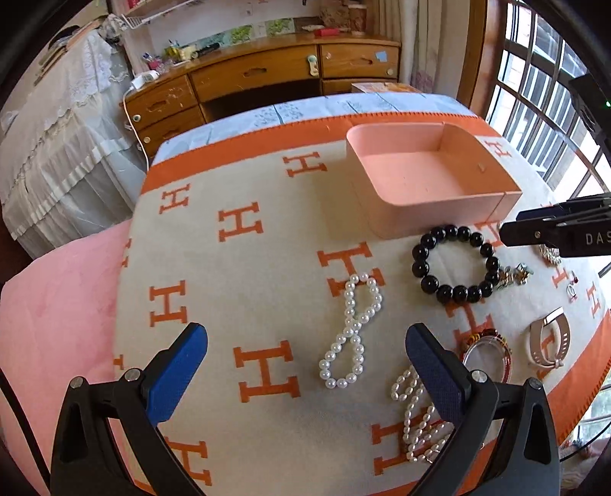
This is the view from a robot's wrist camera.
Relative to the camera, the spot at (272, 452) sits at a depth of 0.128 m.
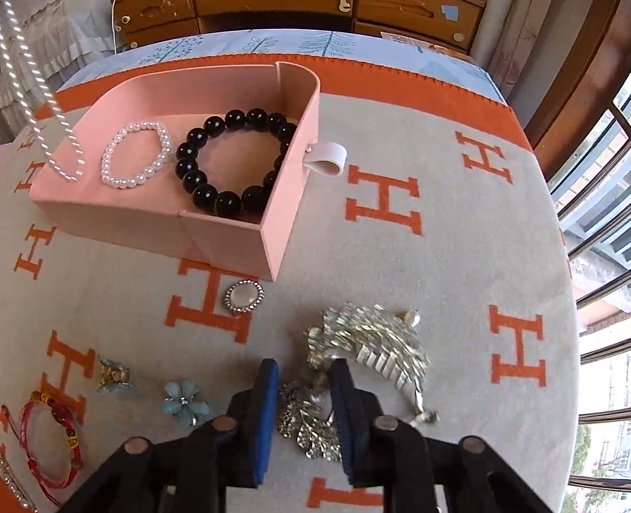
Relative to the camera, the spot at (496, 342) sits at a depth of 0.136 m.
